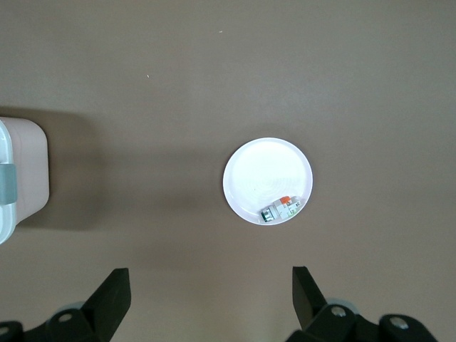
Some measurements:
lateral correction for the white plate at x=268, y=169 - Right.
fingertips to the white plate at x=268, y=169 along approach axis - 41.7cm.
